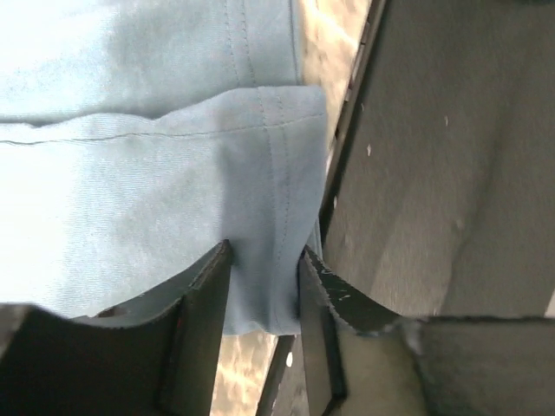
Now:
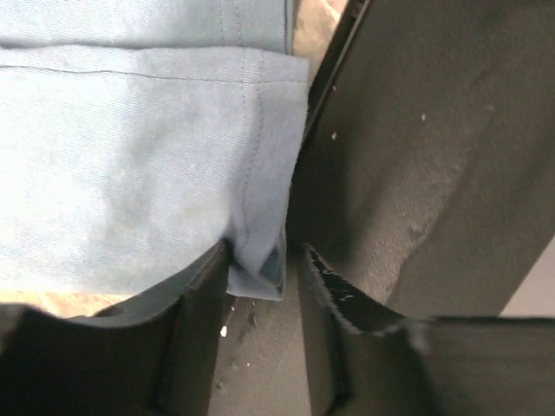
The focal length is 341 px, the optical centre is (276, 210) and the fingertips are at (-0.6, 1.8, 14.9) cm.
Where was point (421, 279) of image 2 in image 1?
[472, 273]
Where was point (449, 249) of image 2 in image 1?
[494, 240]
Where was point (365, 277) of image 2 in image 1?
[421, 277]
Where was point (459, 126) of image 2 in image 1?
[480, 123]
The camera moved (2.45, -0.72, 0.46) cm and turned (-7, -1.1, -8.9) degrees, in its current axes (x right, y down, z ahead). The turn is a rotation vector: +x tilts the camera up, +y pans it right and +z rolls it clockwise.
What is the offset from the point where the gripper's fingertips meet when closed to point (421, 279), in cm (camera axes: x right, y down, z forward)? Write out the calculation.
In image 1: (472, 273)
Lens distortion: small
Without the rotation = (472, 273) rotated by (7, 1.1, 8.9) degrees = (468, 261)
Parallax in x = 468 − 421 = 47 px
Pixels from centre = 468 − 276 = 192 px
Depth = (focal length × move right − pixels from centre × move ahead) / parallax = (341 × 2.45 − 192 × 0.46) / 47 = (835.45 − 88.32) / 47 = 747.13 / 47 = 15.9 cm
Right of the camera = (x − centre x) × depth / focal length = (421 − 276) × 15.9 / 341 = 6.8 cm
Down from the camera = (y − centre y) × depth / focal length = (279 − 210) × 15.9 / 341 = 3.2 cm
Offset = (right, down, depth) − fingertips = (6.8, 3.2, 15.9) − (-0.6, 1.8, 14.9) = (7.4, 1.4, 1.0) cm
Between the fingers? no
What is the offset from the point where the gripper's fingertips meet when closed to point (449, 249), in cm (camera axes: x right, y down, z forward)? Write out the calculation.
In image 1: (494, 240)
Lens distortion: small
Without the rotation = (494, 240) rotated by (7, 1.1, 8.9) degrees = (497, 232)
Parallax in x = 497 − 449 = 48 px
Pixels from centre = 497 − 276 = 221 px
Depth = (focal length × move right − pixels from centre × move ahead) / parallax = (341 × 2.45 − 221 × 0.46) / 48 = (835.45 − 101.66) / 48 = 733.79 / 48 = 15.3 cm
Right of the camera = (x − centre x) × depth / focal length = (449 − 276) × 15.3 / 341 = 7.8 cm
Down from the camera = (y − centre y) × depth / focal length = (249 − 210) × 15.3 / 341 = 1.7 cm
Offset = (right, down, depth) − fingertips = (7.8, 1.7, 15.3) − (-0.6, 1.8, 14.9) = (8.4, -0.1, 0.4) cm
Between the fingers? no
